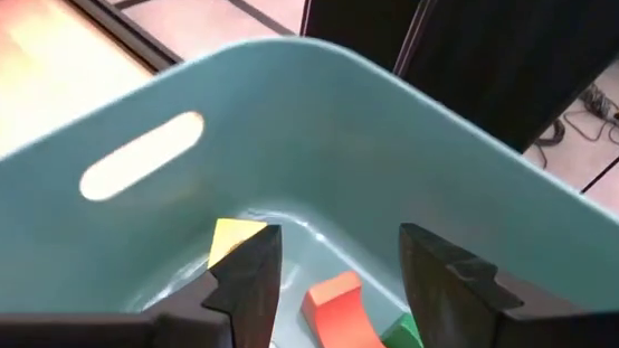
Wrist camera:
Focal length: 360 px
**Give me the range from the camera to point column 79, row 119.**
5.1 in.

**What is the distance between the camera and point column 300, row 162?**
8.8 in.

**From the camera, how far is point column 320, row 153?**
8.3 in.

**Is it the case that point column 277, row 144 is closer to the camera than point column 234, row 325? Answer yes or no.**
No.

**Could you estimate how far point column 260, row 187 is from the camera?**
9.2 in.

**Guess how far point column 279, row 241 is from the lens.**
4.1 in.

